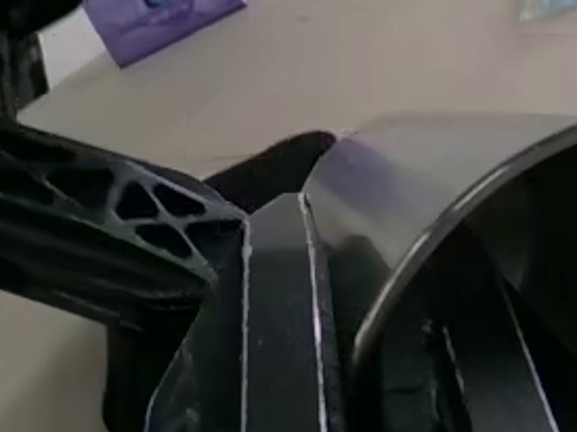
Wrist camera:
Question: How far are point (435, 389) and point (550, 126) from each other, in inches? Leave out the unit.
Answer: 0.9

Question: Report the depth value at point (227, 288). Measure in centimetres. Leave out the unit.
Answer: 7.2

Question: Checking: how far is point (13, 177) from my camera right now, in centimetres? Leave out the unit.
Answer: 14.4

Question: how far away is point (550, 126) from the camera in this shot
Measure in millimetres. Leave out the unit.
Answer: 66

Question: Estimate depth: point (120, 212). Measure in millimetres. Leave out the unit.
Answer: 145

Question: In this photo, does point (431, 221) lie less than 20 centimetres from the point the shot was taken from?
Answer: Yes

